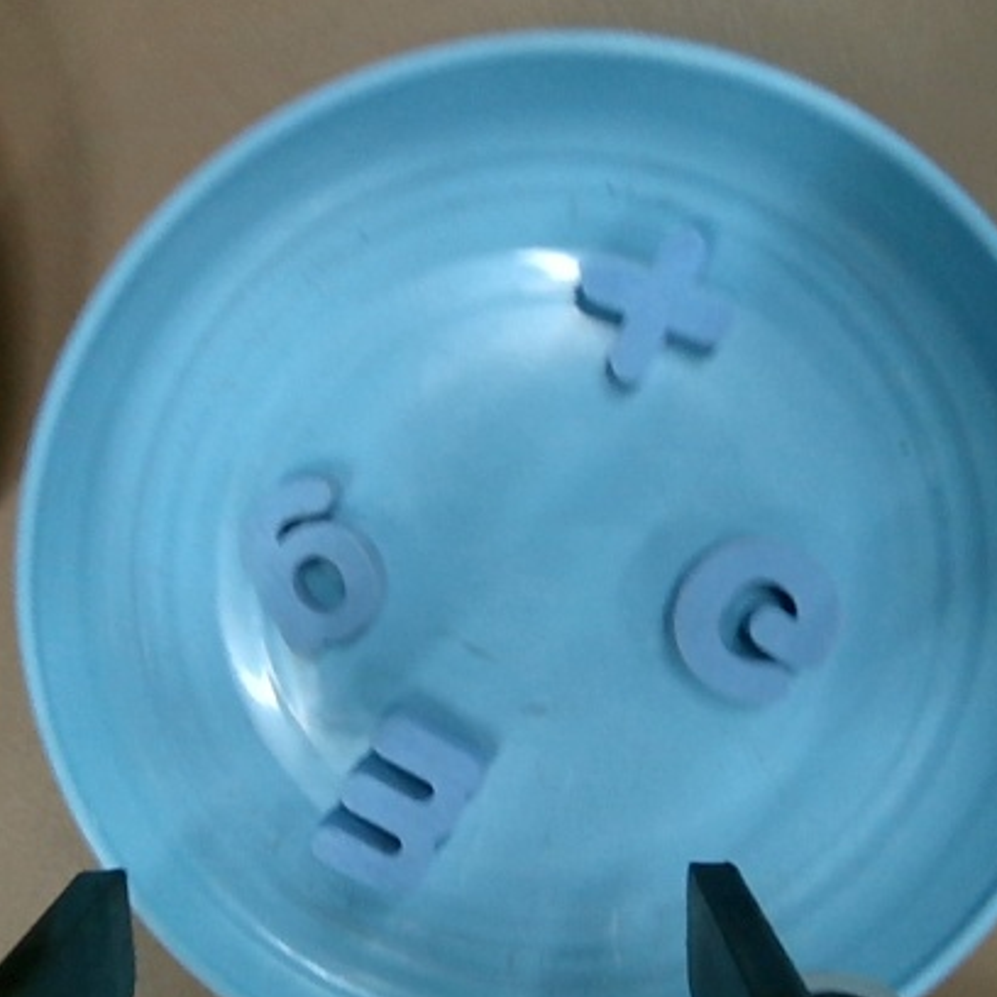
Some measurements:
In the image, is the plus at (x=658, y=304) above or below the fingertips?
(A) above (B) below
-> A
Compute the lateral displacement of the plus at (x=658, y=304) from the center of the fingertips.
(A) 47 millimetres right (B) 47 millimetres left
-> A
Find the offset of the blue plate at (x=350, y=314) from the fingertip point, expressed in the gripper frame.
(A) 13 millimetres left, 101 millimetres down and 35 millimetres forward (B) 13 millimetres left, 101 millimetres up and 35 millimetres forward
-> B
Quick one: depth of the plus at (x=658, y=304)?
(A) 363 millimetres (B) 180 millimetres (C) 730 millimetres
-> B
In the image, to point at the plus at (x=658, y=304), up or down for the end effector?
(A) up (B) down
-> A
